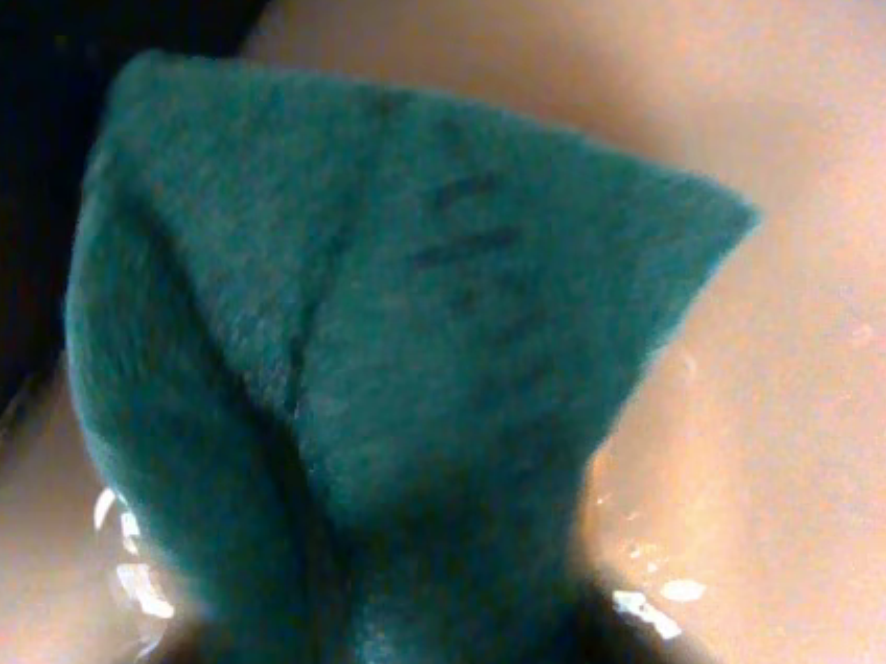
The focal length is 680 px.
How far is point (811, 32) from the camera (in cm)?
9.5
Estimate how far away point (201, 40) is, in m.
0.086
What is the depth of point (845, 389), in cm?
10.1
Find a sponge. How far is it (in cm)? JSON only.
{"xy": [387, 274], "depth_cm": 7.8}
